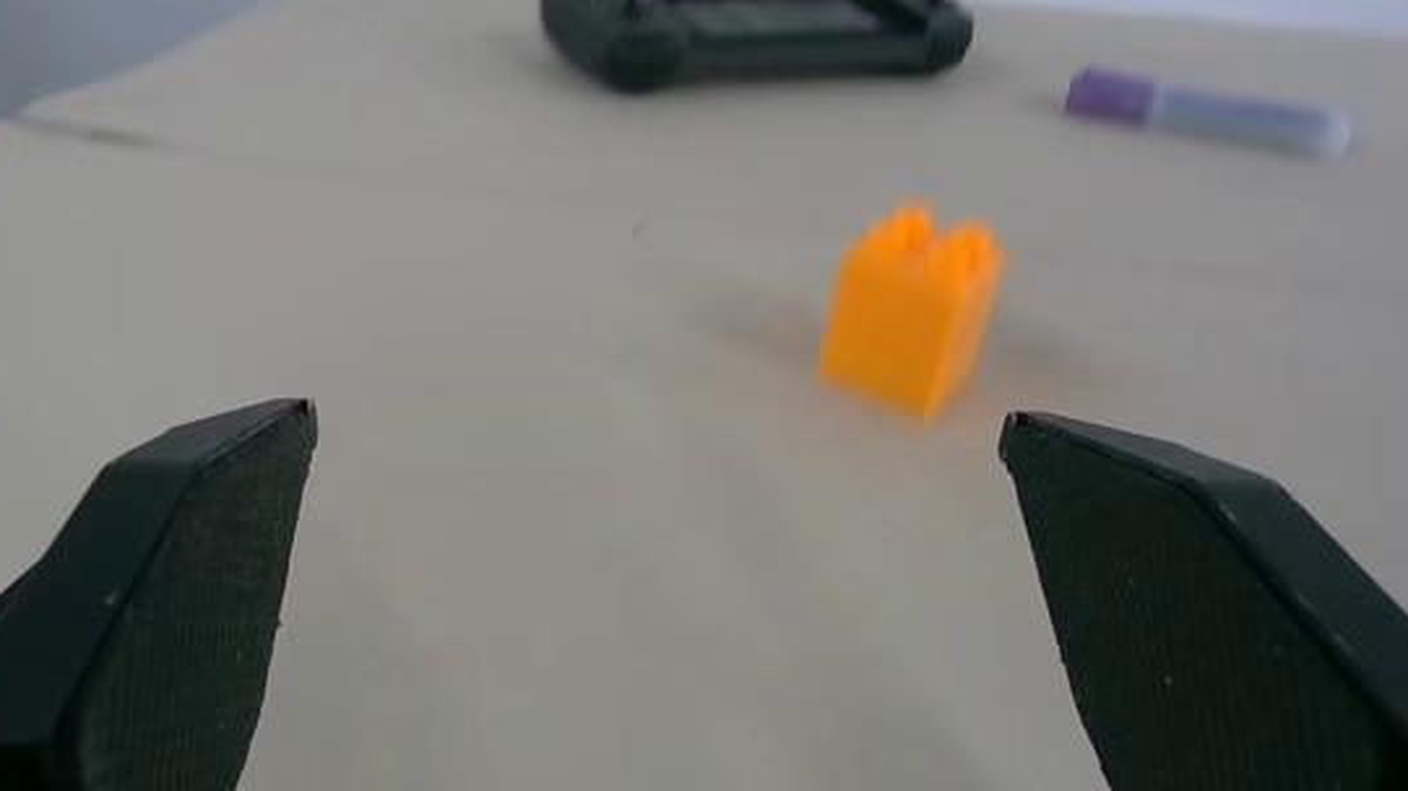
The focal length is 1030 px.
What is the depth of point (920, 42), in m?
0.493
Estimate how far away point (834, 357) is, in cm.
26.2
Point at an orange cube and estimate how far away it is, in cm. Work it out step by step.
Pixel: (912, 303)
Edges: (832, 290), (986, 332)
Apparent size = sqrt((986 - 832)^2 + (332 - 290)^2) = 160 px
Physical size: about 4.2 cm
Distance from the camera = focal length * physical size / apparent size = 1030 * 4.2 / 160 = 27.0 cm
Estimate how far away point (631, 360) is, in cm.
26.6
